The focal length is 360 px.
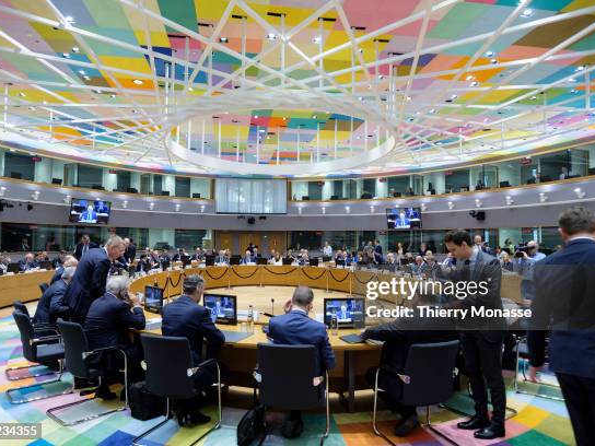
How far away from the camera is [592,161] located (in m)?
13.1

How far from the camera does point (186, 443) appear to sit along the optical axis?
323 centimetres

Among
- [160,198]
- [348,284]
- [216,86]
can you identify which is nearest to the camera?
[216,86]

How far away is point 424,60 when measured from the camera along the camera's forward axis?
8365mm

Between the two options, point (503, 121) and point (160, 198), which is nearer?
point (503, 121)

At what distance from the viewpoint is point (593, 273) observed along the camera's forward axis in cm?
206

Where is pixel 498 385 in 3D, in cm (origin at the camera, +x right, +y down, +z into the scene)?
(174, 141, 317)

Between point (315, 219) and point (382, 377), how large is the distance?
674 inches

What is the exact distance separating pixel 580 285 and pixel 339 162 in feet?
35.7

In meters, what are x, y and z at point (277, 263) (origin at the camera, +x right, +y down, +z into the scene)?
(-0.88, 1.77, 15.66)

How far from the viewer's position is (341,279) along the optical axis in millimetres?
13591

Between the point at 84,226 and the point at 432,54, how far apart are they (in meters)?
16.0

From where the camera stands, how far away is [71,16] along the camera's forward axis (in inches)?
258

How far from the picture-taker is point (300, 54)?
588cm

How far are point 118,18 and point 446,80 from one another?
7.51m

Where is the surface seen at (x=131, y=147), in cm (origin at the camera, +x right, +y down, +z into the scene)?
(-622, -285, 1357)

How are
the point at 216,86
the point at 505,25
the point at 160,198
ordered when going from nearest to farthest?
the point at 505,25 → the point at 216,86 → the point at 160,198

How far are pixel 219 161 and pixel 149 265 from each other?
421 cm

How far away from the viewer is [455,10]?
20.6ft

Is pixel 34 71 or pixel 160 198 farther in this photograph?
pixel 160 198

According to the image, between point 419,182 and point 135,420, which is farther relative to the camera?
point 419,182

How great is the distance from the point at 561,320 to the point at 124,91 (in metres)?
7.82

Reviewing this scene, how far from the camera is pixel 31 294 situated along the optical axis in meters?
10.4
